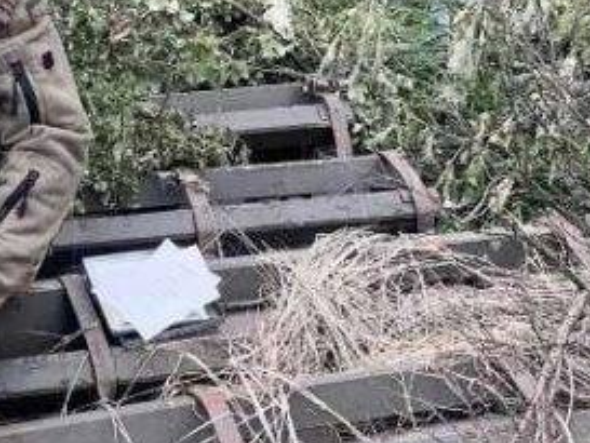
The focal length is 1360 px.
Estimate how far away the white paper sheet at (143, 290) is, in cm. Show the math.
Edge pixels: (95, 304), (218, 278)
Real size ≈ 28.2 cm
Size in pixels = √((218 - 95)² + (304 - 278)²) = 126 px
Distance from the camera = focal length · real size / size in pixels = 1360 · 28.2 / 126 = 304.4 cm
